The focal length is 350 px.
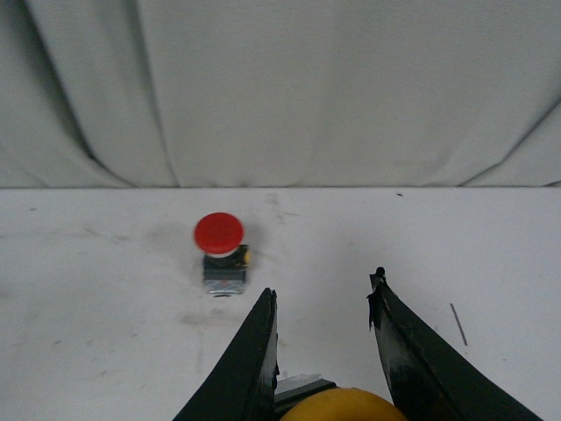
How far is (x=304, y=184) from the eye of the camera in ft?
1.267

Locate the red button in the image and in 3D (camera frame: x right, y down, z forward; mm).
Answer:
(219,247), at (-45, 24, 254)

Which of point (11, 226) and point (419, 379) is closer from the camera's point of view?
point (419, 379)

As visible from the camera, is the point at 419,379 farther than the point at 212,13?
No

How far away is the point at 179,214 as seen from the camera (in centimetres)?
36.3

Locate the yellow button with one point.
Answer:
[337,404]

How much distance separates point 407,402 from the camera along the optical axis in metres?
0.078

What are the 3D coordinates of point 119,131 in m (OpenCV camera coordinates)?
(-0.138, -0.072, 0.297)

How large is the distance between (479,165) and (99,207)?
1.326ft

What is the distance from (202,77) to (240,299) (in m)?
0.185

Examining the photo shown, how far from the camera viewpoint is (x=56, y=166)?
0.335 metres

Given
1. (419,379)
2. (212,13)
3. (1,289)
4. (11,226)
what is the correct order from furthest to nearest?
(11,226) → (1,289) → (212,13) → (419,379)

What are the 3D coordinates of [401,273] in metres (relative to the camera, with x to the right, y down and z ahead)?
(0.115, 0.056, 0.334)

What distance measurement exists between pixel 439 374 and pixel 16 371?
1.041 feet

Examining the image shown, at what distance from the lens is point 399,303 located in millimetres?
87

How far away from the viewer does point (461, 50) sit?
25.6cm

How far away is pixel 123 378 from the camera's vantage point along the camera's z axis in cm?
26.3

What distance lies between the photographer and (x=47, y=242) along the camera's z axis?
33.6cm

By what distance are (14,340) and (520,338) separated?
0.421 metres
